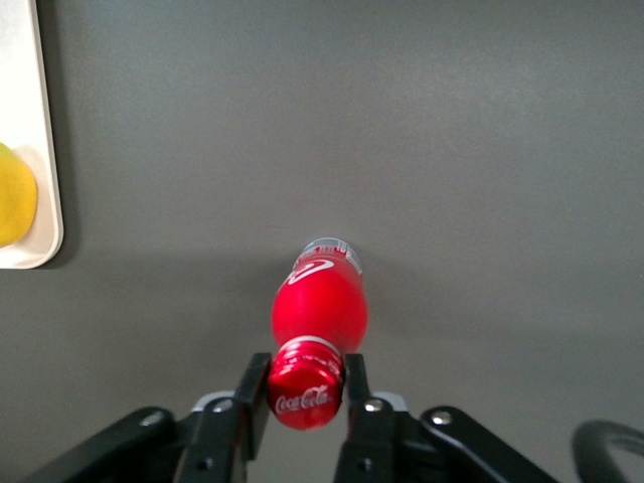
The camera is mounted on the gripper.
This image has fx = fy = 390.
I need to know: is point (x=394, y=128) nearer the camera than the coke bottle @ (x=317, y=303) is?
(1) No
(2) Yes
1
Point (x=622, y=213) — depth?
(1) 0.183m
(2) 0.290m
2
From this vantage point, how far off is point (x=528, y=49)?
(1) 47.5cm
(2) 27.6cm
2
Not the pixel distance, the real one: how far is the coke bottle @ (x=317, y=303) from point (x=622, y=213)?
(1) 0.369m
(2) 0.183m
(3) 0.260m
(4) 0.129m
3
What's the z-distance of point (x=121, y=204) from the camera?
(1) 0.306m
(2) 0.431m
1
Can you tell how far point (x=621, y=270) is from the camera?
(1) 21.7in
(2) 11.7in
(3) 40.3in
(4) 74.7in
2
